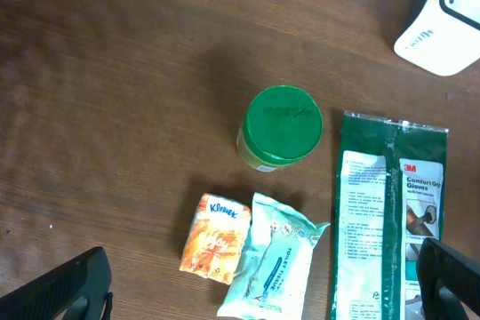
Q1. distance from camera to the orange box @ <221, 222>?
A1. 27.6 cm

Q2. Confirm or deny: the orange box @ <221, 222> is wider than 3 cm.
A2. yes

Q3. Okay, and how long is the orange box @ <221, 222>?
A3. 7.4 cm

